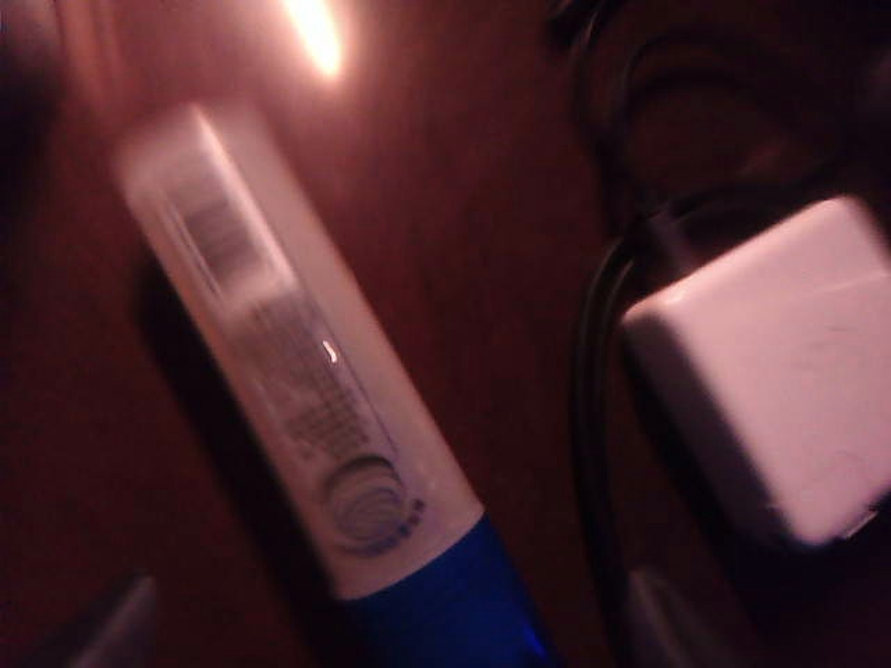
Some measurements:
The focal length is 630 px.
Does the glue seen at (294, 377) lie on the left-hand or right-hand side of the gripper?
1) right 2) left
Answer: 2
In the gripper's frame, what is the left/right and up/down move toward the blue cap seen at (446, 600)?
1) right by 0.3 inches, down by 1.4 inches 2) right by 0.3 inches, up by 1.4 inches
Answer: 1
What's the lateral misalignment of the white charger seen at (766, 362) relative to the jaws?
1) right by 3.6 inches 2) left by 3.6 inches
Answer: 1
